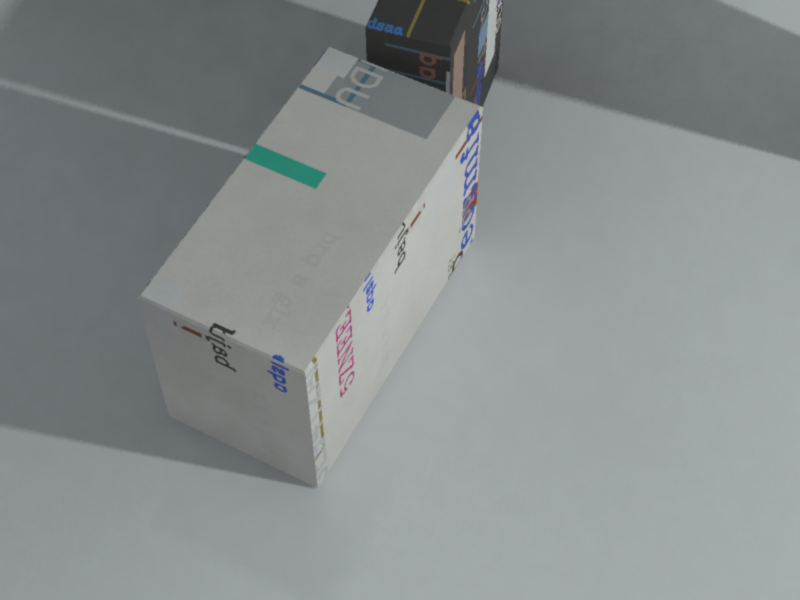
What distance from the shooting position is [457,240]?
0.544 meters

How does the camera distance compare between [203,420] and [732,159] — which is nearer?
[203,420]

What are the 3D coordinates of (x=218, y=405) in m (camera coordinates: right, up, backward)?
(-0.061, -0.035, -0.494)

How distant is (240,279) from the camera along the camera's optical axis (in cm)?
46.4

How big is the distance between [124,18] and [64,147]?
2.88 inches

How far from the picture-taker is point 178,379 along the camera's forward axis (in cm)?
49.4

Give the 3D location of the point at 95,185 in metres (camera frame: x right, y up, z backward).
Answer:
(-0.120, 0.045, -0.582)

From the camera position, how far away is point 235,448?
0.516 m

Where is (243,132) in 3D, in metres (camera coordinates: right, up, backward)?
(-0.063, 0.067, -0.597)

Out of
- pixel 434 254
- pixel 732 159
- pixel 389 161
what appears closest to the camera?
pixel 389 161

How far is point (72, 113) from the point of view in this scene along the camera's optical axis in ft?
1.977

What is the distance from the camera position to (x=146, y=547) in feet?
1.626

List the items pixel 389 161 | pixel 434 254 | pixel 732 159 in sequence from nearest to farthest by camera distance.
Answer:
pixel 389 161 < pixel 434 254 < pixel 732 159

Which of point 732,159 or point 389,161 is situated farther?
point 732,159

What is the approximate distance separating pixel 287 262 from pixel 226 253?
0.78 inches

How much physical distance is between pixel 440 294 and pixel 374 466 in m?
0.076

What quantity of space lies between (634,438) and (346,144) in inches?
5.65

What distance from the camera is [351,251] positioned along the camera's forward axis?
1.540ft

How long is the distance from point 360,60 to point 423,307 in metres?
0.092

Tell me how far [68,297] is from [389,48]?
0.500ft

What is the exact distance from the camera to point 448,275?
55.3 centimetres

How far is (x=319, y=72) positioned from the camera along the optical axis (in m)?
0.512

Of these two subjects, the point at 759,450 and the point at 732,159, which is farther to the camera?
the point at 732,159
